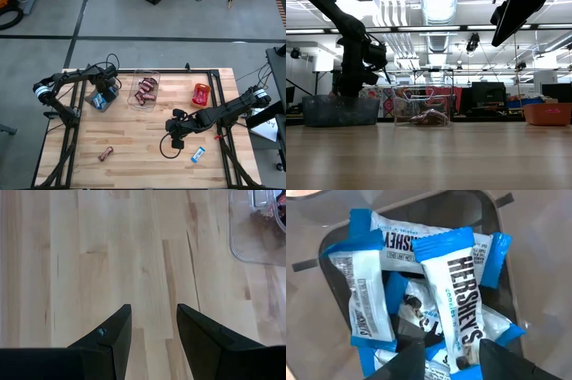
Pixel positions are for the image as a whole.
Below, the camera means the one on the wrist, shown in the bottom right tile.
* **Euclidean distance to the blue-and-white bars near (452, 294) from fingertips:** 1 in
